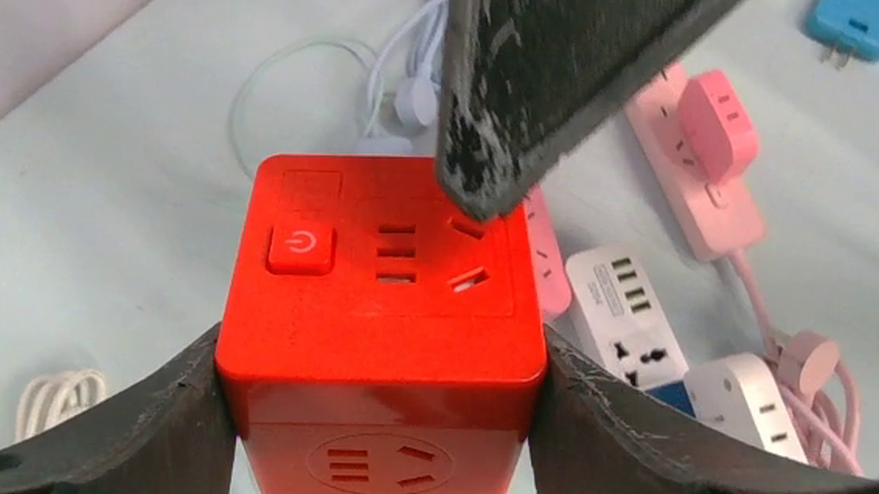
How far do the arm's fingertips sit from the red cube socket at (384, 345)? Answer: 1.3 inches from the fingertips.
